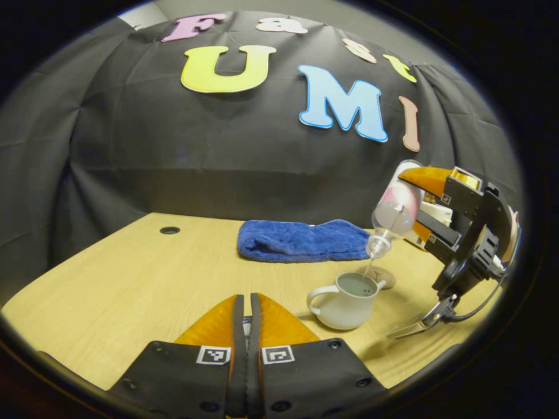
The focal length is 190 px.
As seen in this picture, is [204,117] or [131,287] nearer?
[131,287]

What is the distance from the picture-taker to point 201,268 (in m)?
0.33

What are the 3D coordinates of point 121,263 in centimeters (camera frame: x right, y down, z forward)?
(-31.8, 12.7, 26.4)

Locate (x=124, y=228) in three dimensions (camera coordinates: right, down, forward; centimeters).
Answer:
(-46.8, 6.6, 42.1)

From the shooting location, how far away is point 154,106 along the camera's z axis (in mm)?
434

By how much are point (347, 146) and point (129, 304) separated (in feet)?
2.59

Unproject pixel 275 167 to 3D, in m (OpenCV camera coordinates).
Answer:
(-0.011, -0.162, 0.615)

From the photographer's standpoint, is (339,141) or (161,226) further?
(339,141)

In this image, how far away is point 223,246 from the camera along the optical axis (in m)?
0.44

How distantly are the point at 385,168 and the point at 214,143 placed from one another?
667 millimetres

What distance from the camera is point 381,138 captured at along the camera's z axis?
63.9 centimetres

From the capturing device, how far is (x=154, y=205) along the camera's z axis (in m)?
0.58

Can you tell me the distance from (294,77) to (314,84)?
0.260ft

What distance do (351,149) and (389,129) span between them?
0.25 meters

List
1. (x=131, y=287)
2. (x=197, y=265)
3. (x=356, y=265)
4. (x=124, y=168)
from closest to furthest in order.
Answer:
1. (x=131, y=287)
2. (x=197, y=265)
3. (x=356, y=265)
4. (x=124, y=168)

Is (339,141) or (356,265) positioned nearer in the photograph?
(356,265)

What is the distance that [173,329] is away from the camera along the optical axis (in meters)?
0.16

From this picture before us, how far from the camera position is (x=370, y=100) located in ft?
1.95

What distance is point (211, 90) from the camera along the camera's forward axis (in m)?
0.48

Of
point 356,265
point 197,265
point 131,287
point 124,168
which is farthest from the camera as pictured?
point 124,168

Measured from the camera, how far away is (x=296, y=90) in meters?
0.56

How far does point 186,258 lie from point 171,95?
0.60 m

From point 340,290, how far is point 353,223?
0.55 meters
